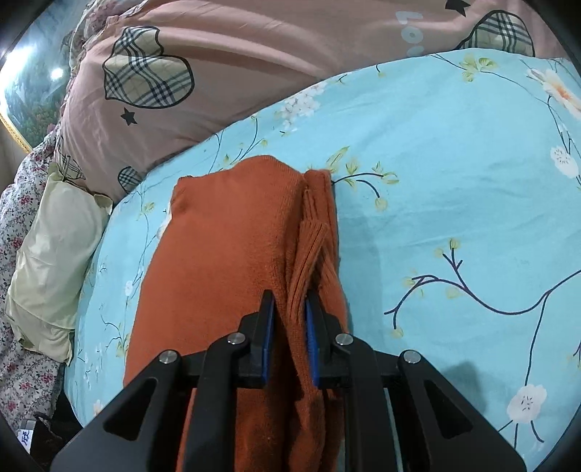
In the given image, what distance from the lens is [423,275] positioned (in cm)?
11.5

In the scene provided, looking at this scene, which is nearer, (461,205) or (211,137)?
(461,205)

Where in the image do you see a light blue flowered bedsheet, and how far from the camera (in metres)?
(454, 189), 0.121 metres

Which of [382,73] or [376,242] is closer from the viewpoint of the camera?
[376,242]

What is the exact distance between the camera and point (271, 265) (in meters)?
0.122

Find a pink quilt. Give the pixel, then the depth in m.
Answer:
(254,62), 0.237 m

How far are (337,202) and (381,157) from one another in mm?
55

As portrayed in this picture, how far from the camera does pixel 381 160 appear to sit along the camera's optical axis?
0.531 ft

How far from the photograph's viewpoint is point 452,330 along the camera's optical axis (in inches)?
3.56

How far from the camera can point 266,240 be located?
0.131 metres

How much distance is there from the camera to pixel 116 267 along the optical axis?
37.7 cm

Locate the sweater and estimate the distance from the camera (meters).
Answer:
(232, 261), 0.144 meters

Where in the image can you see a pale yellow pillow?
(55, 261)

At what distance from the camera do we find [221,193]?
190 millimetres

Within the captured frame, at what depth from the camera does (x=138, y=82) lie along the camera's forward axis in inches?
9.51

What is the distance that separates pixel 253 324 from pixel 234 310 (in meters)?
0.047

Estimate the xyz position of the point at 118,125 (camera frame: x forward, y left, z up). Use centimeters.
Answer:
(31.4, 35.3, 23.4)

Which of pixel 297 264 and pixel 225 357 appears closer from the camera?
pixel 225 357

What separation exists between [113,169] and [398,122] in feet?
2.072

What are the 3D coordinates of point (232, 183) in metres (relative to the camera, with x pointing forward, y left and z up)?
(0.185, 0.050, 0.048)

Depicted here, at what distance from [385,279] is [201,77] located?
1.169 feet
